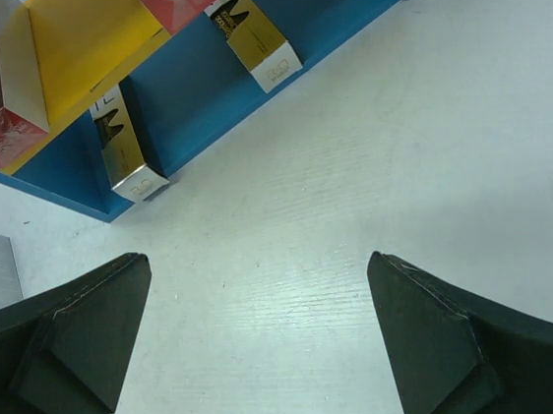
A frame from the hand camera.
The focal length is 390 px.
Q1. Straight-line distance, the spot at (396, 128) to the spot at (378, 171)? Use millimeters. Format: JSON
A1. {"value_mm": 43}

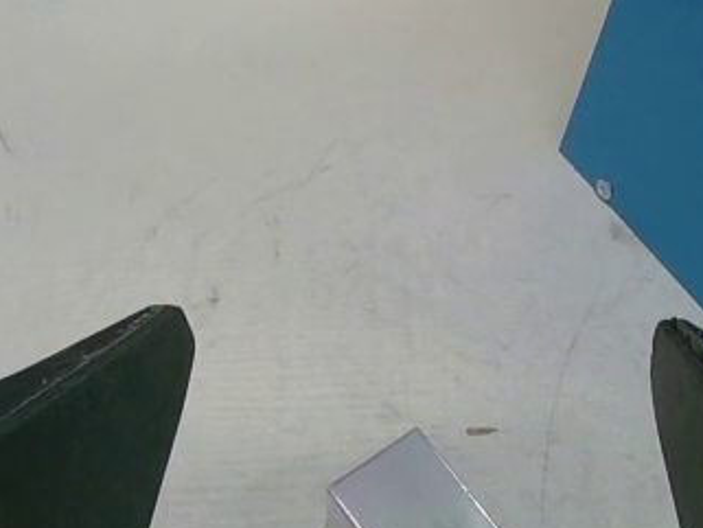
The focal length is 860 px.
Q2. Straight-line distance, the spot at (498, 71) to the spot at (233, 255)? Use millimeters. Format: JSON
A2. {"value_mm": 184}

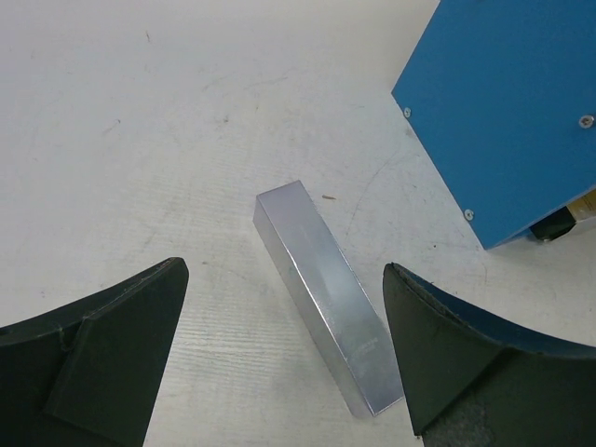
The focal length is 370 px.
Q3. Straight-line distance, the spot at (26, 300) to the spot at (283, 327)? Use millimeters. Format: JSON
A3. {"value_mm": 181}

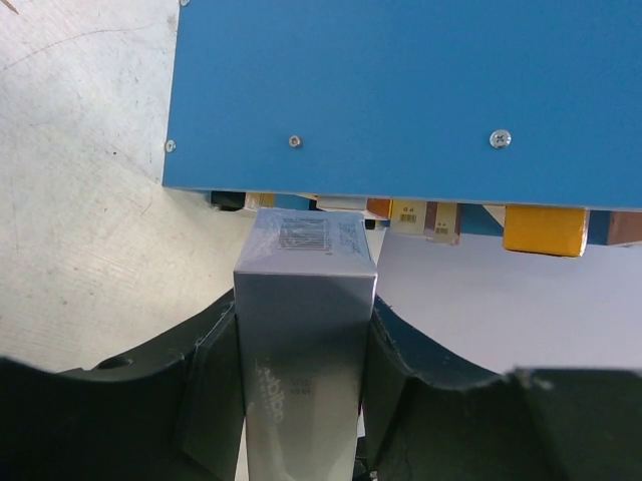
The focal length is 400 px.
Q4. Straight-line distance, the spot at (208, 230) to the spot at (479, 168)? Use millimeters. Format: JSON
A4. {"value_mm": 274}

